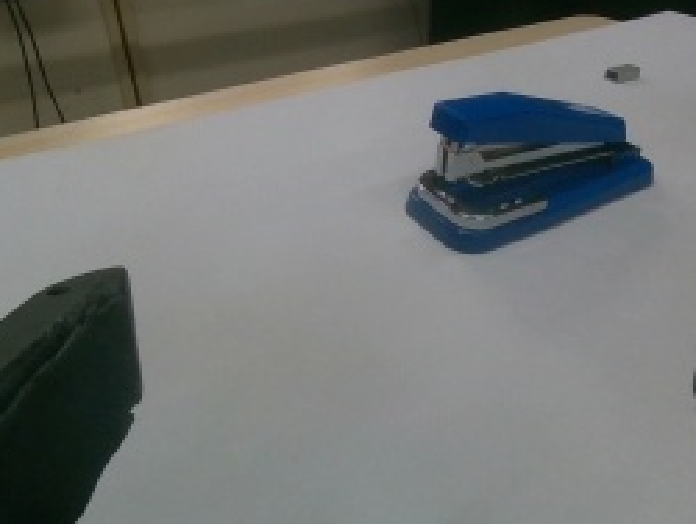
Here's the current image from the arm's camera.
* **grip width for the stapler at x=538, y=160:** 6.8 cm
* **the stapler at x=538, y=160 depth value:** 29.4 cm
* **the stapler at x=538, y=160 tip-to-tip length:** 11.0 cm
